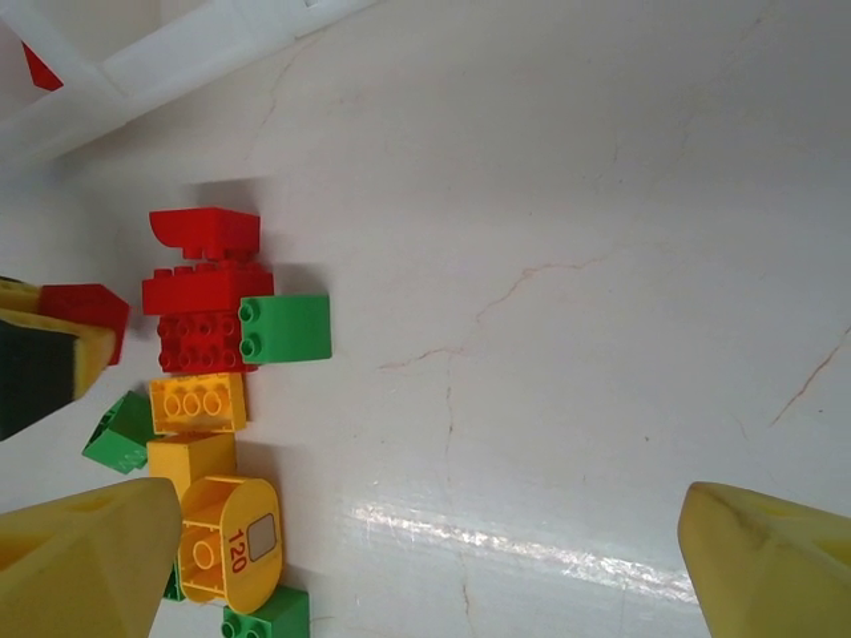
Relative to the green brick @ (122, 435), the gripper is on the right.
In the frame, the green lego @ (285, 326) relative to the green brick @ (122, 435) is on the right.
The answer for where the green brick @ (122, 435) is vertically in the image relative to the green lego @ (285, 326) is down.
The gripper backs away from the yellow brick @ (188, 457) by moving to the right.
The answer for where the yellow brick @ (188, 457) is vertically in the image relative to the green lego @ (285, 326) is down.
